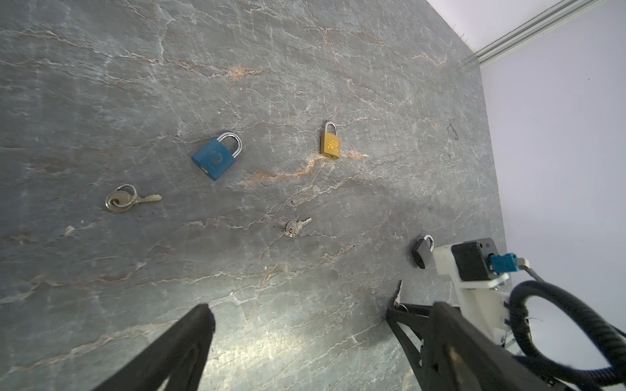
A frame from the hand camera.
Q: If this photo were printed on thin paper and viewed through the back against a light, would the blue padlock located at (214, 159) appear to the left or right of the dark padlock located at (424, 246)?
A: Right
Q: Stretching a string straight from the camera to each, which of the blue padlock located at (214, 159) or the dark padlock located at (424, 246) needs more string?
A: The dark padlock
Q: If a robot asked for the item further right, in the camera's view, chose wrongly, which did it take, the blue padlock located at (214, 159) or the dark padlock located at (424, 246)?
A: The blue padlock
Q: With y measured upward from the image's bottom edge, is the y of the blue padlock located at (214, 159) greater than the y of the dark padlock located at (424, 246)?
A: Yes
